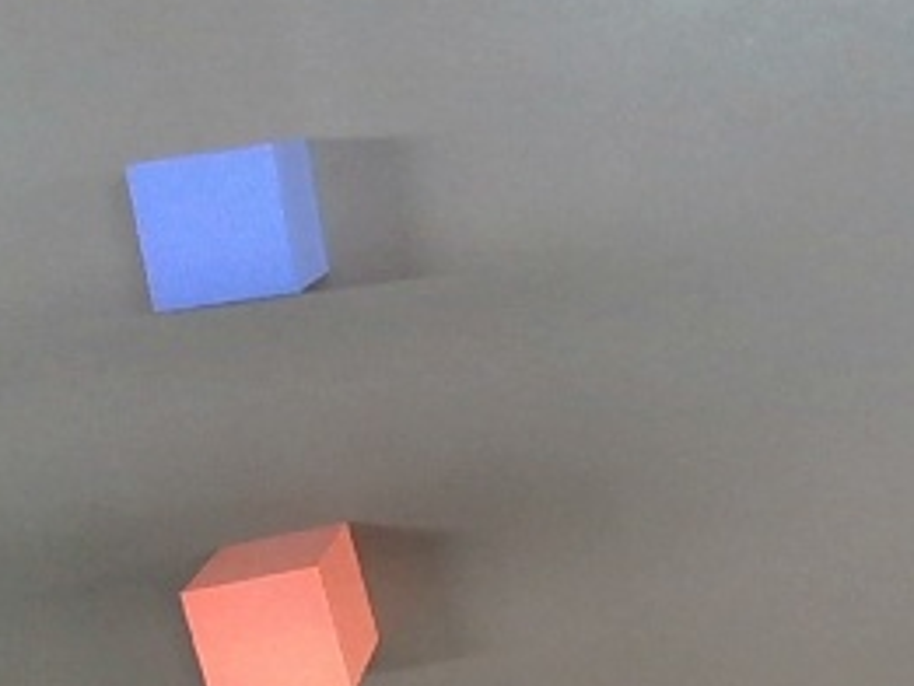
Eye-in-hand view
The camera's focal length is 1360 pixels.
### Width of the blue block located at x=222, y=218 greater than 1.5 inches?
yep

### What's the depth to the blue block located at x=222, y=218? Measure in inches. Leave out the unit.
21.1

### Depth estimate for the orange block located at x=278, y=610, please. Measure in inches. Leave out the unit.
22.6

